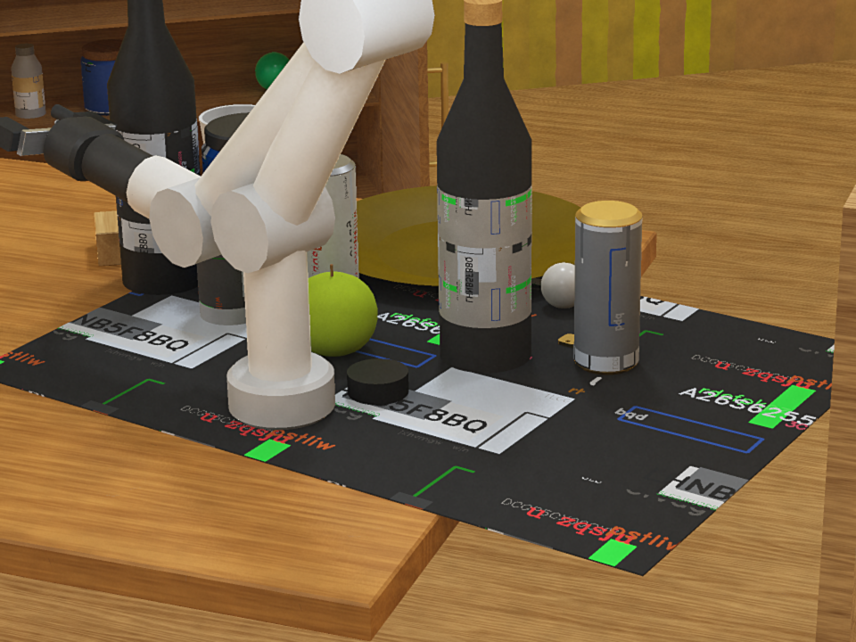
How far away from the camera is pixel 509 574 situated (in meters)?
2.761

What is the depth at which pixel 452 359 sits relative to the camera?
68.51 inches

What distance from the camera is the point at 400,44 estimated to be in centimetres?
146.8

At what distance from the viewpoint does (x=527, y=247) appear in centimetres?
171.1

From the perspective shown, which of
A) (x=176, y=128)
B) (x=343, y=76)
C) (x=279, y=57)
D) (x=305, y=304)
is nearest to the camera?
(x=343, y=76)

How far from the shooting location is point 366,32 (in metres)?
1.434

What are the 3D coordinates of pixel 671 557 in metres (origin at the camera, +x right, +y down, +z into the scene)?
(0.320, 0.311, 2.794)

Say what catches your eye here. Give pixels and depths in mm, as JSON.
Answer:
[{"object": "cap", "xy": [377, 382], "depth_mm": 1675}, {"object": "can", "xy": [607, 287], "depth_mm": 1690}]

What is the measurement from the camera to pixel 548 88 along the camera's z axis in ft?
15.549

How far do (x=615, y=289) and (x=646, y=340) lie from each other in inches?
4.37

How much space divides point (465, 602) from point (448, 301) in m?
1.044

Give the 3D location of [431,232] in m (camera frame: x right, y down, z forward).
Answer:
(0.003, -0.084, 2.021)

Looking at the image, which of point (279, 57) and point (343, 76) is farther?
point (279, 57)

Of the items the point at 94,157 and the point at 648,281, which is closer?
the point at 94,157

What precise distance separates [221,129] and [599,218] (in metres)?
0.379

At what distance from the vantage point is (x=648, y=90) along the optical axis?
185.60 inches

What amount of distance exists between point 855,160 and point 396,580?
2983 millimetres

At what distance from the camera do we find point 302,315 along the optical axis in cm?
163.0
